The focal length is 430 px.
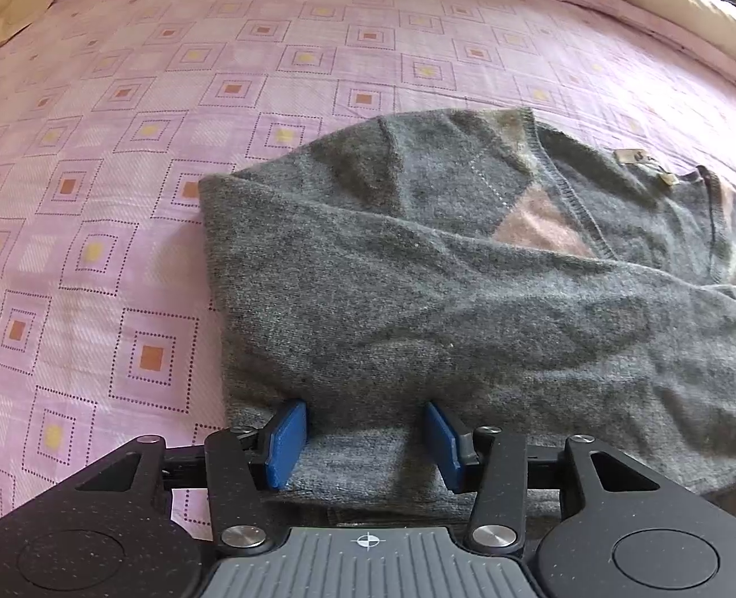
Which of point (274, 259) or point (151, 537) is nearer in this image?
point (151, 537)

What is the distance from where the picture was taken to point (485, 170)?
200 millimetres

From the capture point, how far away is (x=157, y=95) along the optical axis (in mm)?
223

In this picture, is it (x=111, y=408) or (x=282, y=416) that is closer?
(x=282, y=416)

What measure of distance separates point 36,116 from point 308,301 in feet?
0.872

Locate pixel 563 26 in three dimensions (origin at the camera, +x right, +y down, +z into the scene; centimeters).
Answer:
(19.0, -26.8, 32.1)

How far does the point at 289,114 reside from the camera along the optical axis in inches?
8.60

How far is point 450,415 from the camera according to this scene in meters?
0.120

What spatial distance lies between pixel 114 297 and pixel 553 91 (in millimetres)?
299

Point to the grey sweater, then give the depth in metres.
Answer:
[458, 288], 0.152 metres

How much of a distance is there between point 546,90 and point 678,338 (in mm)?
196

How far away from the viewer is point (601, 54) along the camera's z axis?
0.305m

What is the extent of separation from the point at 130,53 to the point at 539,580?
0.367m

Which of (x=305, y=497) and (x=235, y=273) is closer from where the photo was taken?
(x=305, y=497)

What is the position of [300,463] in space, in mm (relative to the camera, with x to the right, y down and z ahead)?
(-21, 51, 125)

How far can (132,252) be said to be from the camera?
0.174 meters

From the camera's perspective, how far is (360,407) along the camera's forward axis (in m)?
0.132

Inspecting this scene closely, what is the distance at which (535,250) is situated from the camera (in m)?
0.170

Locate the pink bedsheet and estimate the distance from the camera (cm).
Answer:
(87, 174), 19.2 cm
